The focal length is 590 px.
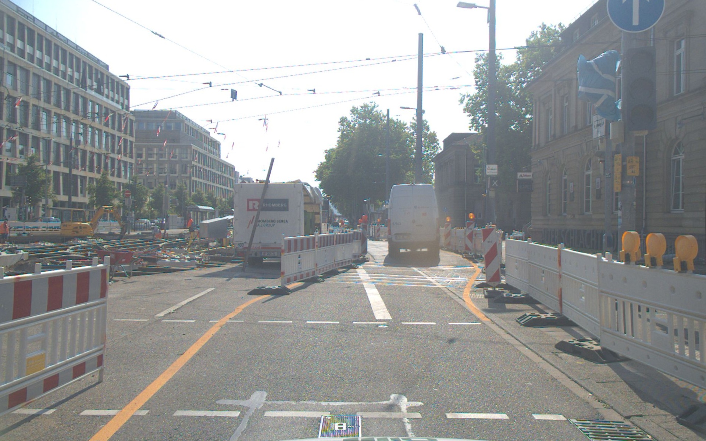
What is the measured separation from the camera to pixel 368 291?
12129 millimetres

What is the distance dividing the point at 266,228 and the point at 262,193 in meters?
0.96

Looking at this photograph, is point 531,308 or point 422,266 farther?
point 422,266

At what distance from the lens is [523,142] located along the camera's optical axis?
5800 cm

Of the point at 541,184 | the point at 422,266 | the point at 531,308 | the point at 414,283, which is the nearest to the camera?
the point at 531,308

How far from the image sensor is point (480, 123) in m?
66.4

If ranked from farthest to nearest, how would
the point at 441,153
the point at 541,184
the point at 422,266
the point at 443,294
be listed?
1. the point at 441,153
2. the point at 541,184
3. the point at 422,266
4. the point at 443,294

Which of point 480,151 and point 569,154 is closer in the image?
point 569,154

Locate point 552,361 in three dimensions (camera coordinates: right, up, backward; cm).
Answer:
(208, -148, -636)

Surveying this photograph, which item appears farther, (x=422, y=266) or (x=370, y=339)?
(x=422, y=266)

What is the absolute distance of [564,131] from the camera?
1346 inches

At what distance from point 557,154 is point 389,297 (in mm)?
26444

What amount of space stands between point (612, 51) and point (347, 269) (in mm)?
12045

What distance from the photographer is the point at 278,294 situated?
11.6m

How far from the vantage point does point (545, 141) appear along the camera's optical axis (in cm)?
3867

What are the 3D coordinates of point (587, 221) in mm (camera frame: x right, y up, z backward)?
(11689, -223, -30416)

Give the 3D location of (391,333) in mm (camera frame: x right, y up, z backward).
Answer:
(432, -1460, -7823)

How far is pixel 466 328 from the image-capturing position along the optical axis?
27.0ft

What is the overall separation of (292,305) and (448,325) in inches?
117

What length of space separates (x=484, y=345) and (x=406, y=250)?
51.5 feet

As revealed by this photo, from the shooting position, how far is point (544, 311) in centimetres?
968

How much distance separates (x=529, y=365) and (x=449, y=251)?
62.6 feet

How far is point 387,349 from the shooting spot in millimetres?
6997
